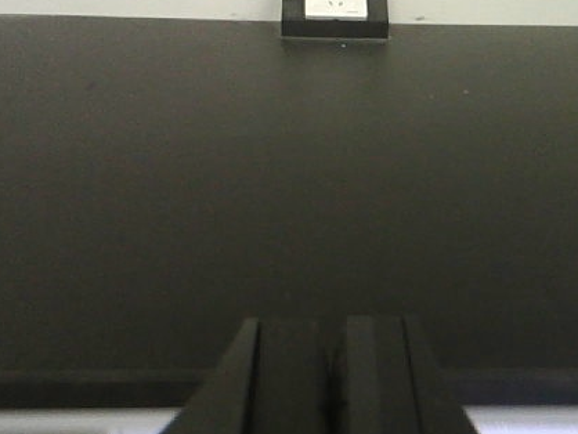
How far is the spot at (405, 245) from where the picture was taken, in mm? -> about 468 millimetres
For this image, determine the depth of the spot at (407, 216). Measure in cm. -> about 50.2 centimetres
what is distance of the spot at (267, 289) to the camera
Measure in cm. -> about 42.4 centimetres
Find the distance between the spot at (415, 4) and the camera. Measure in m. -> about 0.979 metres
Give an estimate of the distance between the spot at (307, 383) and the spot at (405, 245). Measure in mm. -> about 376 millimetres
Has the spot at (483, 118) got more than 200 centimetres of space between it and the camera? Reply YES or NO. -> NO
